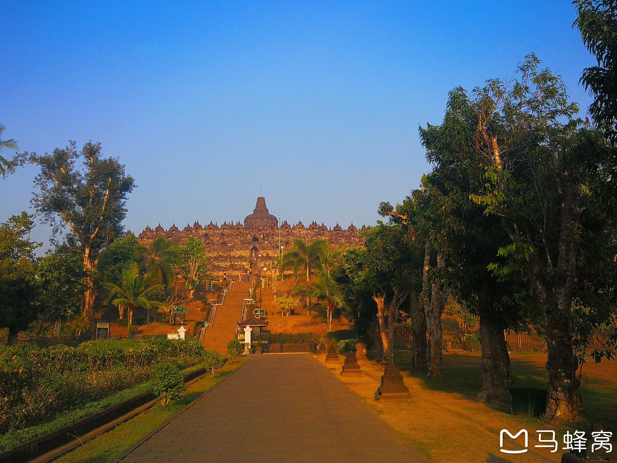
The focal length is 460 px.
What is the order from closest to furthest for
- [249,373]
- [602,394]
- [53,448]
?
[53,448]
[602,394]
[249,373]

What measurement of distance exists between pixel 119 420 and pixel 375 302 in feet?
56.3

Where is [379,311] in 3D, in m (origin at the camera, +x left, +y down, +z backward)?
(-3.37, 3.79, -21.78)

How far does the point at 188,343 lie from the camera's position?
2158 centimetres

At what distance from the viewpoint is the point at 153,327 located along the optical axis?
3884 cm

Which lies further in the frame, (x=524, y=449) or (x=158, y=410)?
(x=158, y=410)

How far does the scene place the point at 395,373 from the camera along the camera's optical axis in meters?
11.6

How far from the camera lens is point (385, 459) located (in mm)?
6059

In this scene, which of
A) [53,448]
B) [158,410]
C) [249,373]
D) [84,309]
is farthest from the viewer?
[84,309]

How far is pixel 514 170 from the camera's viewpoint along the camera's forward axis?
1050 centimetres

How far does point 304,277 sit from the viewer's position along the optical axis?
174 feet

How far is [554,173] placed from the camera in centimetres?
866

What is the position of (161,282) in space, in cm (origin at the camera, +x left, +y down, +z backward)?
(1344, 463, -4194)

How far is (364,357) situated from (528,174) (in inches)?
754

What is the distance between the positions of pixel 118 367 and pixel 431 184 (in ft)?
33.9

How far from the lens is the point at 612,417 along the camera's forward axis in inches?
369

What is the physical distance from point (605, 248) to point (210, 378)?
13425 millimetres

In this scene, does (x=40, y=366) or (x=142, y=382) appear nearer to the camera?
(x=40, y=366)

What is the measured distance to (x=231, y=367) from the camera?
21219 millimetres

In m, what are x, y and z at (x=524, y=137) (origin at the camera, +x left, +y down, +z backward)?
(-4.57, -2.00, -9.75)

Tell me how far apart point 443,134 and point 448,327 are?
28717 millimetres

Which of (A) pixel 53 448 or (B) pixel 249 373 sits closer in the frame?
(A) pixel 53 448

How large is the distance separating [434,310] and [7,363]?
39.1ft
